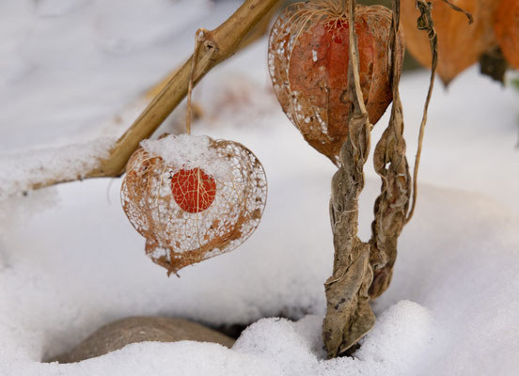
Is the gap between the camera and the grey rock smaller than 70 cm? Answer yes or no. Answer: yes
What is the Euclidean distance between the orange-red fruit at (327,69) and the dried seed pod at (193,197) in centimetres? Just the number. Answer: 5.8
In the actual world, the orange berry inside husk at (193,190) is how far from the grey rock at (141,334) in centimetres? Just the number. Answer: 5.8
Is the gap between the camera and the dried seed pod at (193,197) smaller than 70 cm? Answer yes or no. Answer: yes
